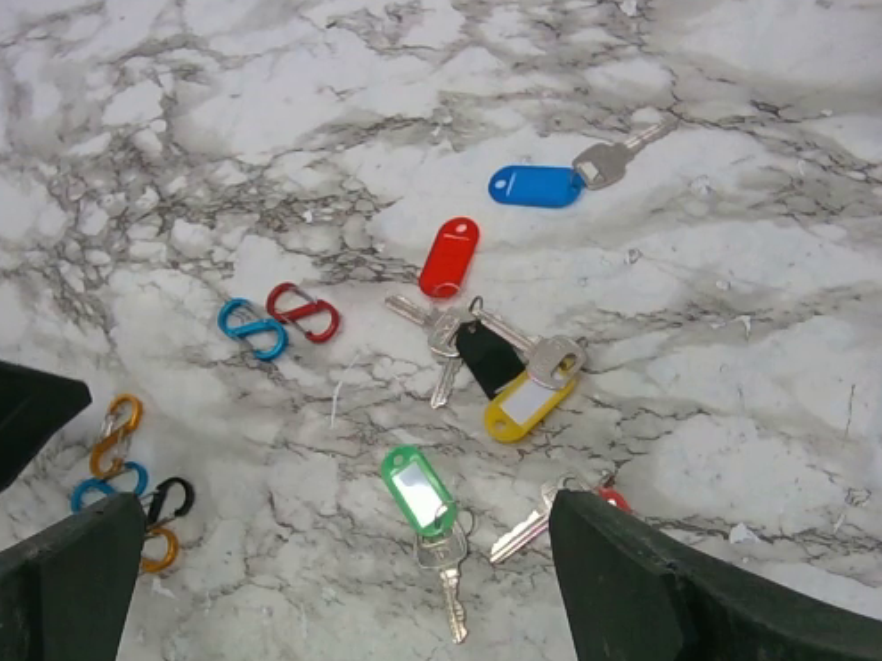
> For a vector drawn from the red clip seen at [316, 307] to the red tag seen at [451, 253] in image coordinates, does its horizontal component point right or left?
right
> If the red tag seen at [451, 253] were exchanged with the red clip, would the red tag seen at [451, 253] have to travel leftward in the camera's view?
yes
